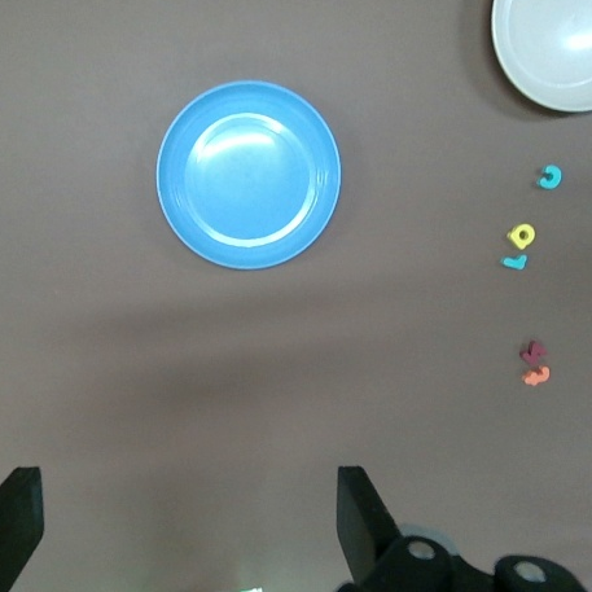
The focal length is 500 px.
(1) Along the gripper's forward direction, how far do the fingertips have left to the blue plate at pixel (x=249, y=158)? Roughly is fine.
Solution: I'd say 40 centimetres.
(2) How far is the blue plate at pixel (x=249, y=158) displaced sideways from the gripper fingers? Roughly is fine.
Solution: I'd say 4 centimetres to the right.
